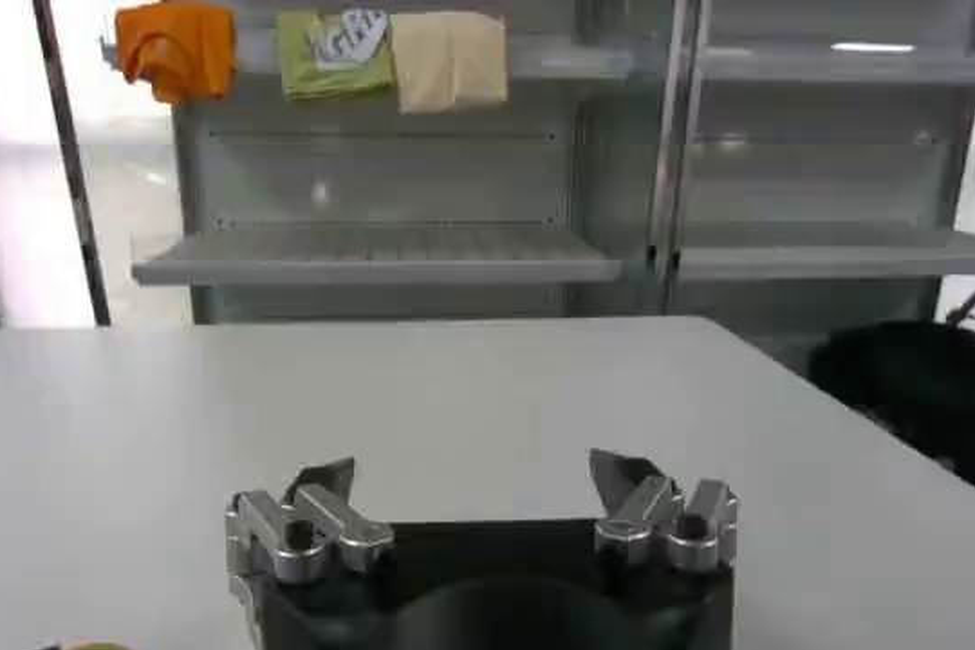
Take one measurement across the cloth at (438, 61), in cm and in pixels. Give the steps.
Physical span ≈ 18.6 cm
Edges: (394, 64), (504, 59)
Span in pixels = √((504 − 394)² + (64 − 59)²) = 110 px
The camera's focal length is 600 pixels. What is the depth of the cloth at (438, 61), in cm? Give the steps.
Distance = focal length × physical span / span in pixels = 600 × 18.6 / 110 = 101.5 cm
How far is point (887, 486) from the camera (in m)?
0.324
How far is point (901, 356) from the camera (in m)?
1.235
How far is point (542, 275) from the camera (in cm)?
113.2
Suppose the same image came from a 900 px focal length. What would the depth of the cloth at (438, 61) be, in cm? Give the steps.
Distance = focal length × physical span / span in pixels = 900 × 18.6 / 110 = 152.2 cm
